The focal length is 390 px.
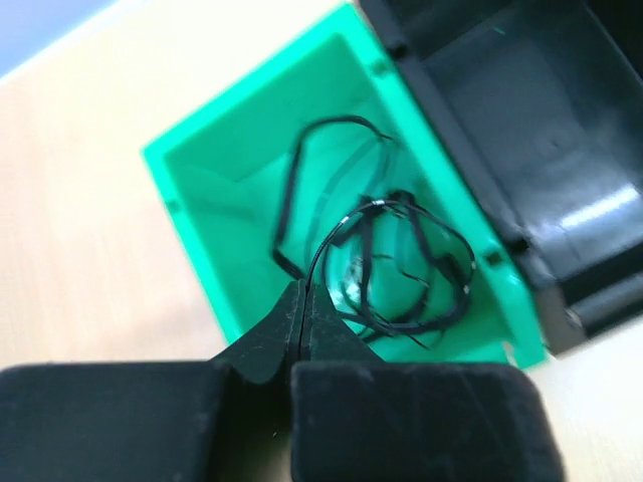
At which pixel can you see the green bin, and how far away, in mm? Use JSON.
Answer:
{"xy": [206, 191], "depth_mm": 209}

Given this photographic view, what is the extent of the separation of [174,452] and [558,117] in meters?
0.24

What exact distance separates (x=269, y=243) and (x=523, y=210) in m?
0.15

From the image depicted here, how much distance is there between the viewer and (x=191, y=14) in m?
0.28

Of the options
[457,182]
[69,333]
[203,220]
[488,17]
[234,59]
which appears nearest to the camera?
[457,182]

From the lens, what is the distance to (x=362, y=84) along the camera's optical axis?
21.3 centimetres

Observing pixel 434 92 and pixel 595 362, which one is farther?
pixel 595 362

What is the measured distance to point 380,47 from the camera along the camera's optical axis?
0.16 metres

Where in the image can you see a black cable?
[382,204]

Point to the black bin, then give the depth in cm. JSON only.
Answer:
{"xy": [523, 110], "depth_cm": 21.3}

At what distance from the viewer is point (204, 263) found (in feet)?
0.59

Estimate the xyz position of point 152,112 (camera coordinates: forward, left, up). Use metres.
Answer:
(0.286, 0.126, 0.098)

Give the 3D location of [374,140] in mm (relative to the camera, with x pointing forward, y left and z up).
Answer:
(236, -30, 64)

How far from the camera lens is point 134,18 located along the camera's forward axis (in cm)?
29.3

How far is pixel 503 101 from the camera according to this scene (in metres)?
0.22

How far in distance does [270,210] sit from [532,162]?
15.5cm

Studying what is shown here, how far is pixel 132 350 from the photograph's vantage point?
0.29 meters

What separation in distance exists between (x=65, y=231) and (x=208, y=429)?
33.7cm

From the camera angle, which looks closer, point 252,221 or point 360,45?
point 360,45

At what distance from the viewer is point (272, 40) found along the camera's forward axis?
10.24 inches
